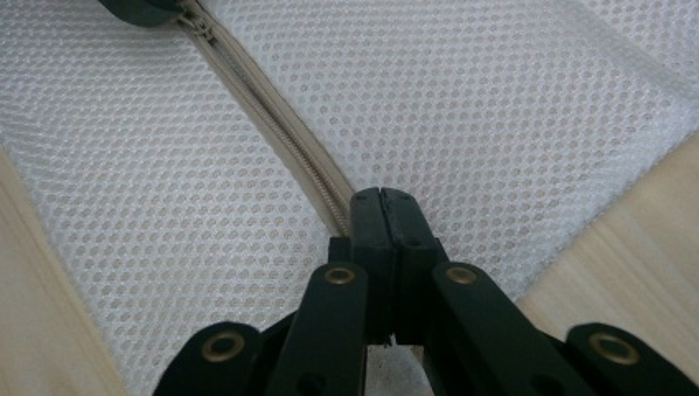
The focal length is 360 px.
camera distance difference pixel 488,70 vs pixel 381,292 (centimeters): 5.2
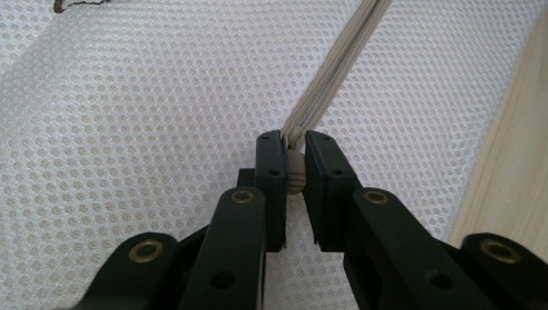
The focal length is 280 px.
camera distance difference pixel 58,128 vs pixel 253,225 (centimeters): 5.1
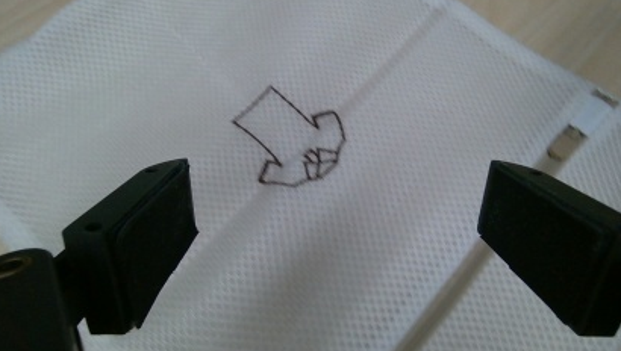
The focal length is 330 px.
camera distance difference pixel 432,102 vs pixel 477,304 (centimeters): 3.5
